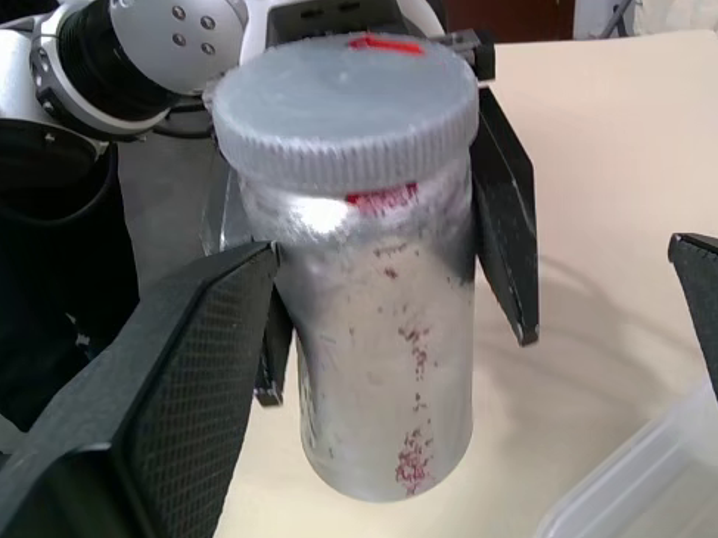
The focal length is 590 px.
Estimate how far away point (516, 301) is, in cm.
10.8
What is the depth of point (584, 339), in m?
0.32
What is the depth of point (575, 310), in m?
0.34
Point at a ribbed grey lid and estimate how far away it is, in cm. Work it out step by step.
Position in the image: (345, 114)
Edge pixels: (216, 127), (476, 101)
Apparent size = sqrt((476 - 216)^2 + (127 - 101)^2) = 261 px
True size ≈ 4.3 cm
Distance from the camera = focal length * true size / apparent size = 590 * 4.3 / 261 = 9.7 cm
